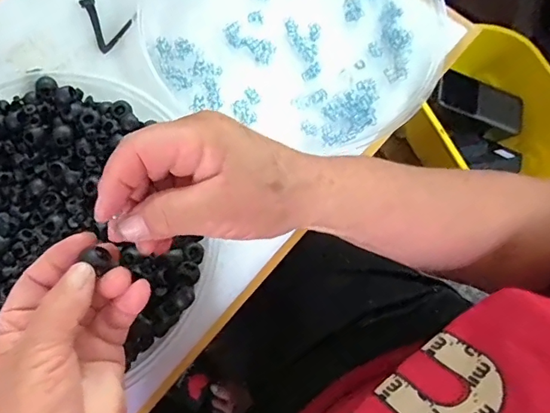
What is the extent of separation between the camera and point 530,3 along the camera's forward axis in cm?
111.6

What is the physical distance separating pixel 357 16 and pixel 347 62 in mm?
50

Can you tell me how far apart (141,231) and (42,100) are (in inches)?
6.68

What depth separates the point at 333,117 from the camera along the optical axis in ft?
1.265

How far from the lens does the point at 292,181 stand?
0.764 feet

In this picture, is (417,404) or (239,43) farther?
(239,43)

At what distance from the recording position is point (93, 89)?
0.335m

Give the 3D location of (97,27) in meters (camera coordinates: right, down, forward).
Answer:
(-0.154, -0.155, 0.387)

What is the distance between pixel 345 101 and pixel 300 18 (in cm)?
8.8

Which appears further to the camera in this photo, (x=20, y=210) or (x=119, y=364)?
(x=20, y=210)

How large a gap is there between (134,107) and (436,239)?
0.221 metres

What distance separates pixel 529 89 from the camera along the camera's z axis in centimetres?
69.9

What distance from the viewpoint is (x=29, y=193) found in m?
0.319

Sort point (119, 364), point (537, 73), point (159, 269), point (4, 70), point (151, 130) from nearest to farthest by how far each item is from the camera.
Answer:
point (151, 130) → point (119, 364) → point (159, 269) → point (4, 70) → point (537, 73)

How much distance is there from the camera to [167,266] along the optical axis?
11.84 inches

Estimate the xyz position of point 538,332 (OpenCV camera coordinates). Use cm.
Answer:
(11.4, 5.5, 22.7)

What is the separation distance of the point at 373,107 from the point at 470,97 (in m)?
0.319

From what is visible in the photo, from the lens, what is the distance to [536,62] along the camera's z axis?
2.202ft

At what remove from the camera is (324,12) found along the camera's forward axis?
416 millimetres

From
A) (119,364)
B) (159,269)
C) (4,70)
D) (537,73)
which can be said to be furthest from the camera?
(537,73)

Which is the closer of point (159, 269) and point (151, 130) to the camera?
point (151, 130)

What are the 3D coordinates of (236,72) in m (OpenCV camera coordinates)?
(-0.033, -0.111, 0.387)

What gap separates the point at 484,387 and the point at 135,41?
0.343 metres
